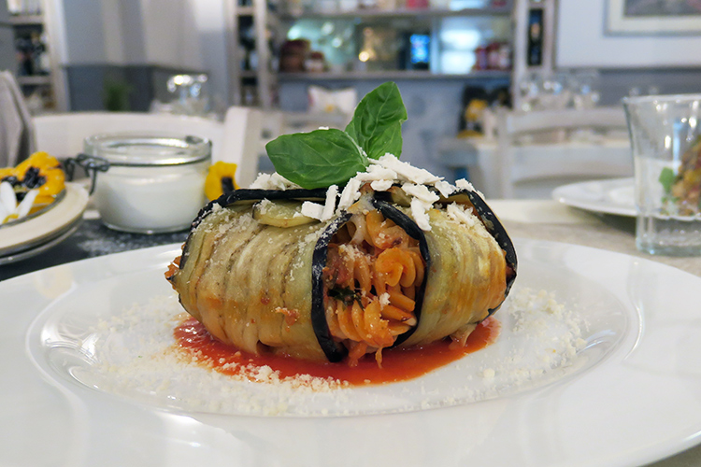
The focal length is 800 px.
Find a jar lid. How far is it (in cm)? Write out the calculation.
Pixel: (148, 148)
Edges: (84, 147), (210, 150)
Apparent size = sqrt((210 - 84)**2 + (150 - 147)**2) = 126 px
Actual size ~ 10.6 cm
Distance = focal length * actual size / apparent size = 800 * 10.6 / 126 = 67.3 cm
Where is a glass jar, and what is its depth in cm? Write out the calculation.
Pixel: (149, 180)
Edges: (96, 176), (204, 183)
Apparent size = sqrt((204 - 96)**2 + (183 - 176)**2) = 108 px
Actual size ~ 8.9 cm
Distance = focal length * actual size / apparent size = 800 * 8.9 / 108 = 65.9 cm
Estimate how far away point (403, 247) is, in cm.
42.4
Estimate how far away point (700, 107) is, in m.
0.55
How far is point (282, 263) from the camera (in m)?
0.42
